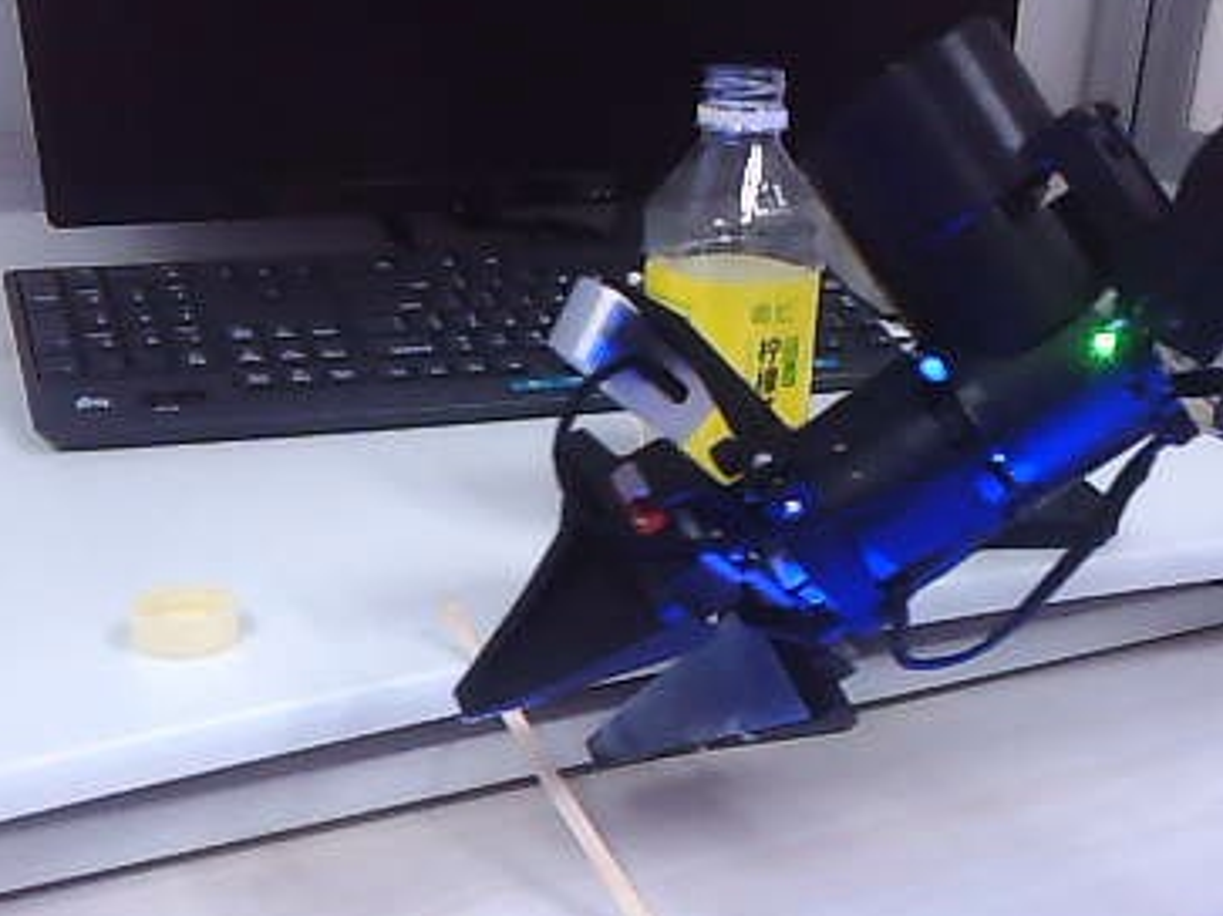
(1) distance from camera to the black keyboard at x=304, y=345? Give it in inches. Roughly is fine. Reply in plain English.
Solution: Along the camera's viewing axis, the black keyboard at x=304, y=345 is 29 inches out.
